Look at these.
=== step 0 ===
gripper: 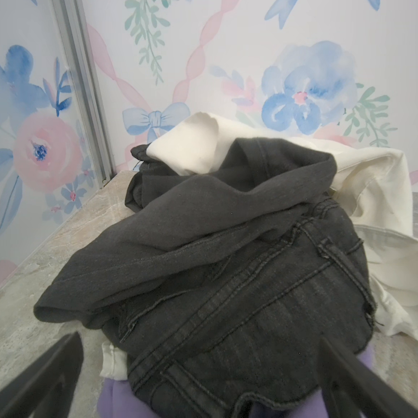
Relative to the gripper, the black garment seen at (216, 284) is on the right.
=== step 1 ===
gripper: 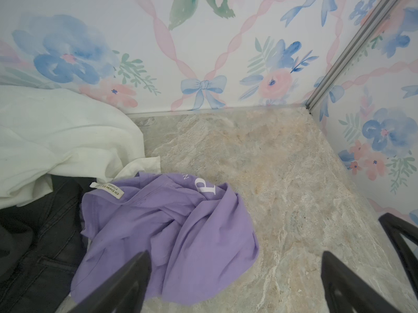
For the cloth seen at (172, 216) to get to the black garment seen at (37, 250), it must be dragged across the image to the left.
